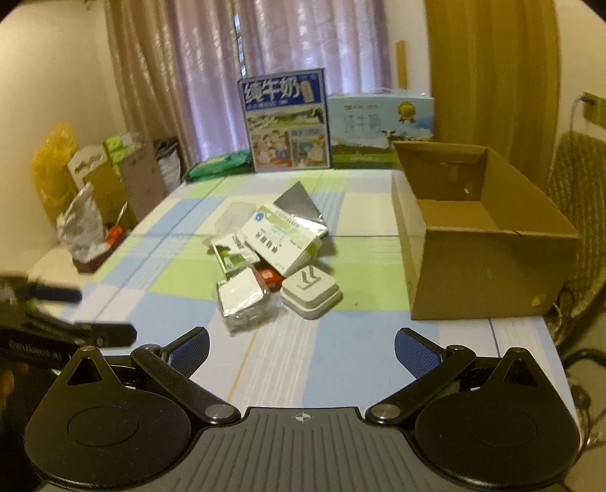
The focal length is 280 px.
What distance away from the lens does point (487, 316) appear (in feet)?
1.00

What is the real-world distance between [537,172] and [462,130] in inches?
14.29

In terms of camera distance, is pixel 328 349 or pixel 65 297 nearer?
pixel 65 297

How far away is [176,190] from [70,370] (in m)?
0.82

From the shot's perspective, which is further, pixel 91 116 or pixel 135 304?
pixel 91 116

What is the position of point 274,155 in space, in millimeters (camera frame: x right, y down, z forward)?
(-77, -296, 753)

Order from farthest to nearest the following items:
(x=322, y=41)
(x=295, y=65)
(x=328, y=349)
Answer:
(x=295, y=65) > (x=322, y=41) > (x=328, y=349)

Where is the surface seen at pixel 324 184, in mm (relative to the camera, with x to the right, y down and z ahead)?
(54, -189, 676)

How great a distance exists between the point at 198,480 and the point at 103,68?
95.81 inches

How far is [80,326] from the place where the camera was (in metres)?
0.14

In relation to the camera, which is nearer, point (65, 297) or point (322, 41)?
point (65, 297)

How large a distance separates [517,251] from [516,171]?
22.7 centimetres

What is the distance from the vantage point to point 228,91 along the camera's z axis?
1.46 m

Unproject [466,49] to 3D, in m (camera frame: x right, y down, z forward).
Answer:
(0.483, -0.623, 0.552)

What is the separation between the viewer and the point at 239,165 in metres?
0.78

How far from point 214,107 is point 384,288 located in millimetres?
1674

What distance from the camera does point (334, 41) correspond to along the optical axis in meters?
1.22

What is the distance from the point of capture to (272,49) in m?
1.29

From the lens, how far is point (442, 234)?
0.25m

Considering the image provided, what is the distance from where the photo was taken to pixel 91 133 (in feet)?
4.73

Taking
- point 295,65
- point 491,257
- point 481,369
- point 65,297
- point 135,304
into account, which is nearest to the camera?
point 481,369

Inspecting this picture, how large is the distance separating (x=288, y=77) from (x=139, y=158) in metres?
1.04

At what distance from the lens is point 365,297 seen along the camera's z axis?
37.5 cm
